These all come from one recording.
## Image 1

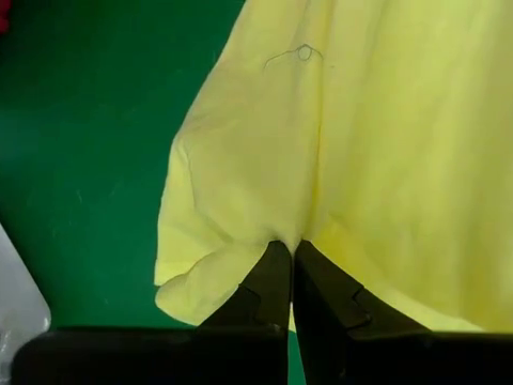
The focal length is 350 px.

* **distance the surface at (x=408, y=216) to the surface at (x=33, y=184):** 9.7 inches.
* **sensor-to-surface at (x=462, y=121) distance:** 6.5 inches.
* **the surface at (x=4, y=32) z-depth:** 9.7 inches.
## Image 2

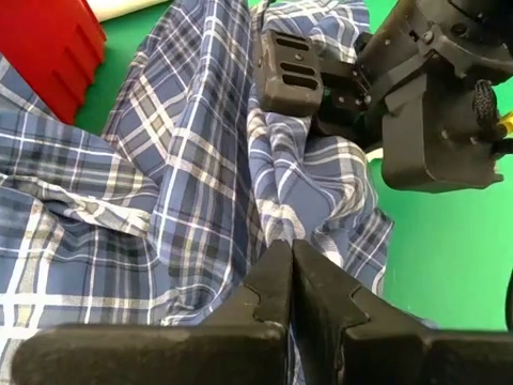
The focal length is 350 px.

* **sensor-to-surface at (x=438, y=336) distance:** 1.4 inches.
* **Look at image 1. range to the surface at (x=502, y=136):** 6.3 inches.
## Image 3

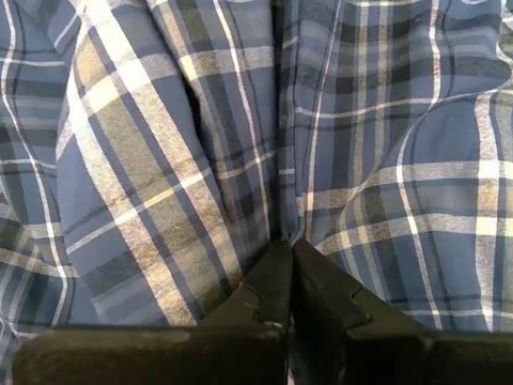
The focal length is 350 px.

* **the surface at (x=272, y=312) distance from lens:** 2.4 inches.
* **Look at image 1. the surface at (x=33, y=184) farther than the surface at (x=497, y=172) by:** 3.2 inches.
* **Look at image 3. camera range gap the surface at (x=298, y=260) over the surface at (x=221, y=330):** 2.1 inches.
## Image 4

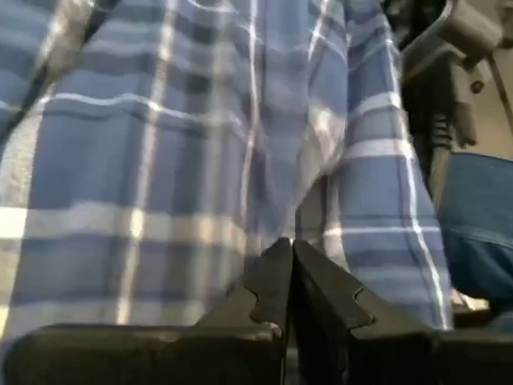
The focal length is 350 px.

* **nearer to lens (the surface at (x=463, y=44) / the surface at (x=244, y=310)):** The surface at (x=244, y=310).
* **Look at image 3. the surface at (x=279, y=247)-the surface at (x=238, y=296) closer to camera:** The surface at (x=238, y=296).
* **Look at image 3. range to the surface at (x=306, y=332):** 3.2 inches.
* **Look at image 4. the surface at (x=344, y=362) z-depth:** 2.3 inches.
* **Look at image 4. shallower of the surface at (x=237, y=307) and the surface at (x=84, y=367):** The surface at (x=84, y=367).
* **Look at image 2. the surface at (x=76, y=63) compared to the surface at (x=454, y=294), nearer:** The surface at (x=454, y=294).
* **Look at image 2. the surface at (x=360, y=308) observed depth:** 2.5 inches.
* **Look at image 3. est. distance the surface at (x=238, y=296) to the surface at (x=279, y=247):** 1.2 inches.
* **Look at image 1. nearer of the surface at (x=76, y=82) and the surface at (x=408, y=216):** The surface at (x=408, y=216).
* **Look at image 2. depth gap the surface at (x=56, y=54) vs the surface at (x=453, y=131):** 6.9 inches.
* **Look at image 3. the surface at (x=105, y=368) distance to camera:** 1.4 inches.
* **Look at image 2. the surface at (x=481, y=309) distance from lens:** 11.3 inches.
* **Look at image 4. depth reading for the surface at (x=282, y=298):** 2.7 inches.
